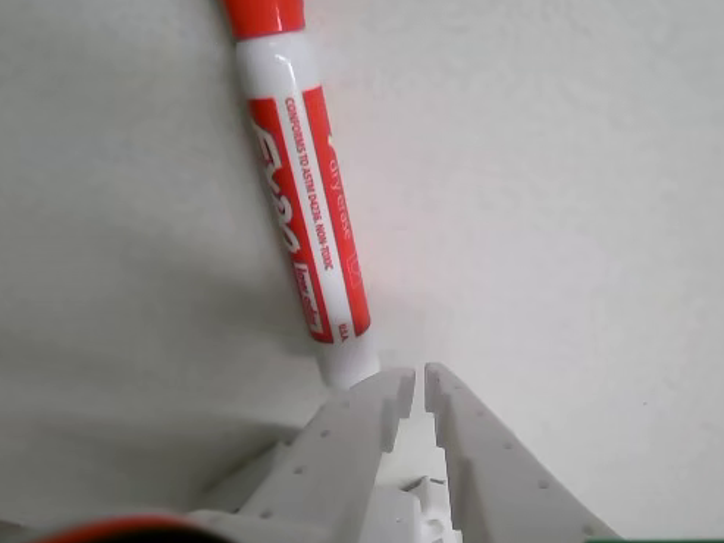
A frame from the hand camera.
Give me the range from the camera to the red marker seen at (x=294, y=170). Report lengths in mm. Maybe 124 mm.
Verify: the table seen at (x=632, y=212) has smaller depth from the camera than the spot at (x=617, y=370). yes
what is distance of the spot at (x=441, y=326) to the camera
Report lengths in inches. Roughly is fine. 6 in from the camera.
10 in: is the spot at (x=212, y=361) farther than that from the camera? no
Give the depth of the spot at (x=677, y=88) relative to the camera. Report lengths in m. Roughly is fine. Its depth is about 0.13 m.
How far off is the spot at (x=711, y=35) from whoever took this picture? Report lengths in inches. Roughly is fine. Estimated at 5 in.
